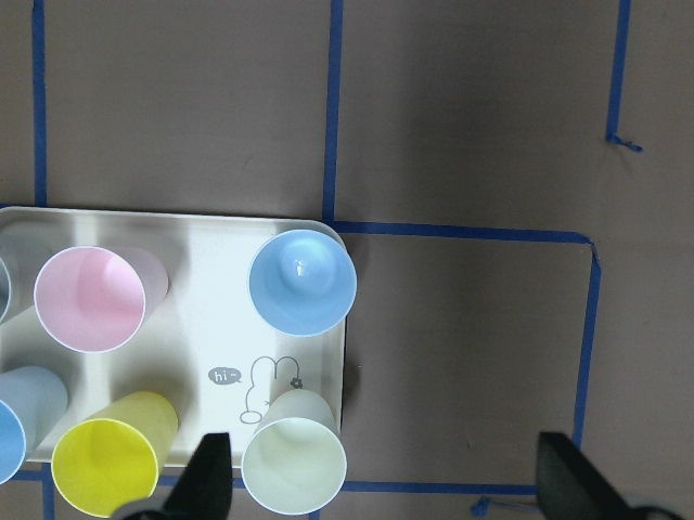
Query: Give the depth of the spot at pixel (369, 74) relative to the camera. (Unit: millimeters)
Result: 418
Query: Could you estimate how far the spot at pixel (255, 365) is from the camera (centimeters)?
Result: 44.7
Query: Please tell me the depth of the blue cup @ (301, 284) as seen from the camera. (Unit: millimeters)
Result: 437
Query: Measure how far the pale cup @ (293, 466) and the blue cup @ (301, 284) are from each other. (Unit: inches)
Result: 6.1
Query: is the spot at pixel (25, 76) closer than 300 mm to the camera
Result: nope
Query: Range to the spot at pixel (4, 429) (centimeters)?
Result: 39.1
